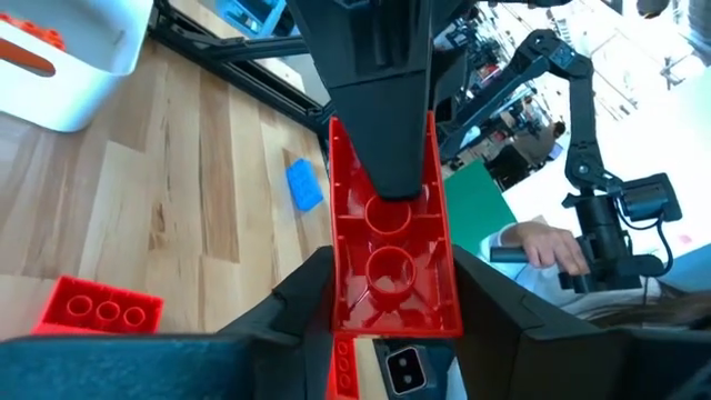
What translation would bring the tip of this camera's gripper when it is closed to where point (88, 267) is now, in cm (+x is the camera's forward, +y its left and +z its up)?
(14.6, 20.4, -2.7)

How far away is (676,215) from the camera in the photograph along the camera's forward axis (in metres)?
0.517

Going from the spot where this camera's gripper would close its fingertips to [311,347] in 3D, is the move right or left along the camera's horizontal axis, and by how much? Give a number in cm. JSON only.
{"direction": "left", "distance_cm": 1.9}

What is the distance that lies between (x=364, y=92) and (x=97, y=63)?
38.9 centimetres

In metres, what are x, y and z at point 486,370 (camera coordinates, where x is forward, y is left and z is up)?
(0.072, -0.026, -0.033)

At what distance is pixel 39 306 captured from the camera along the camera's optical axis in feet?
0.731

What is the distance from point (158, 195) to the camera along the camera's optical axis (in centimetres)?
33.5

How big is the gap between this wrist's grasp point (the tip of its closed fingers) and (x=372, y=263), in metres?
0.017

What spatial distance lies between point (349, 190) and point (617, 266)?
558 mm

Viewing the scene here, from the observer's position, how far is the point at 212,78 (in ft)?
1.679

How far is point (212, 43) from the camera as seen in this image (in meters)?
0.505

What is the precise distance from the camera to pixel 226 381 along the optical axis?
36 millimetres

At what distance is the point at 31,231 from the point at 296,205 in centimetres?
28.5

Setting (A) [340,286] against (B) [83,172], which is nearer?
(A) [340,286]

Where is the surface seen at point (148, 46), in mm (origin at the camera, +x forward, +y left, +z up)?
(444, 261, 196)

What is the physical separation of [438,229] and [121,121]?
1.214ft

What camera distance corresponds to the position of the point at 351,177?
0.363ft

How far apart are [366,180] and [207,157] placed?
0.355m

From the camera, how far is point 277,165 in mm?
511

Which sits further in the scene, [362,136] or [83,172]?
[83,172]

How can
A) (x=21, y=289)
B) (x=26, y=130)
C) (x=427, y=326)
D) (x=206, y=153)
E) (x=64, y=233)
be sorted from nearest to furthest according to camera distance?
(x=427, y=326)
(x=21, y=289)
(x=64, y=233)
(x=26, y=130)
(x=206, y=153)

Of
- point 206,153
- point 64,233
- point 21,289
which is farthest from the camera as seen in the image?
point 206,153

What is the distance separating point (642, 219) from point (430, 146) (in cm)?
58.1

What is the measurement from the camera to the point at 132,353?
0.035 metres

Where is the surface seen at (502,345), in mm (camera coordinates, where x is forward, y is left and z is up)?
(65, -26, -26)

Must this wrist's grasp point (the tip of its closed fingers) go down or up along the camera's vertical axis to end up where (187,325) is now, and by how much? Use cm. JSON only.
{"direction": "down", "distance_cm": 7.8}

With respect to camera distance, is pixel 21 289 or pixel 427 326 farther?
pixel 21 289
